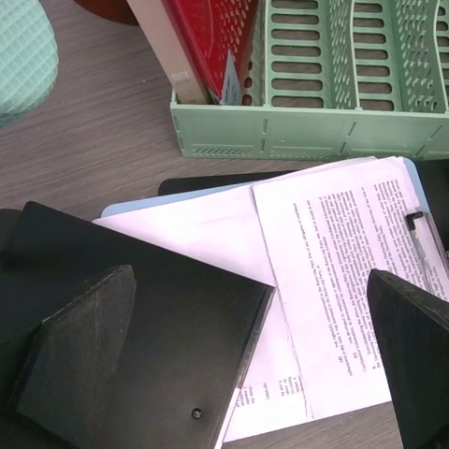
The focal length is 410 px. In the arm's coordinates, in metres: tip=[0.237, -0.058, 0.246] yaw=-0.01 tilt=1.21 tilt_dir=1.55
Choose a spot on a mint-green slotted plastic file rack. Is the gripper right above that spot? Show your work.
Mint-green slotted plastic file rack: pixel (379, 81)
Spot straight below the gripper: (243, 325)
Offset right in the image ≈ 0.154 m
Offset up in the image ≈ 0.277 m
Image right, in the arm's axes = (cos(yaw), sin(yaw)) = (cos(-0.01), sin(-0.01)) = (1.000, -0.010)
Image up, in the arm's axes = (-sin(yaw), cos(yaw)) = (0.010, 1.000)
Move = offset right × image right + offset up × image up = 0.154 × (1.000, -0.010) + 0.277 × (0.010, 1.000) = (0.157, 0.275) m
New position = tip + move = (0.237, -0.058) + (0.157, 0.275) = (0.394, 0.217) m
Length of the move = √(0.157² + 0.275²) = 0.317 m
Lined up (within 0.02 m)? 0.317 ≥ 0.02, so no
